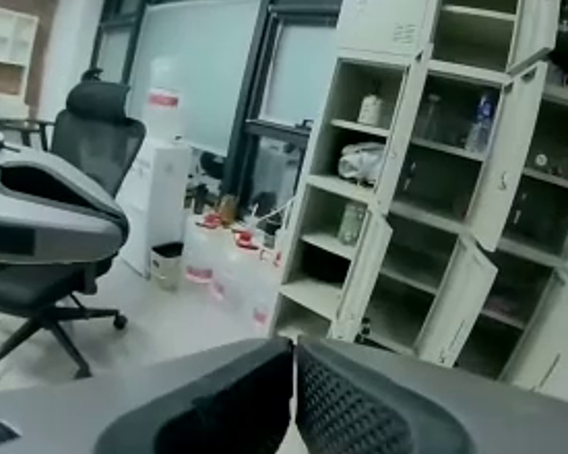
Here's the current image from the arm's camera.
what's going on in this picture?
a tilted view of an office from a robot gripper, with a black mesh chair, a white water dispenser by the windows, and a row of pale lockers with some doors hanging open.
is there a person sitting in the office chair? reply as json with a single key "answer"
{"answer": "no"}
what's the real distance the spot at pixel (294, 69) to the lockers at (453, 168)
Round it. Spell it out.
one hundred twenty-seven centimetres
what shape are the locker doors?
flat and rectangular
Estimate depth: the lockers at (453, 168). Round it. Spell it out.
one hundred seventeen centimetres
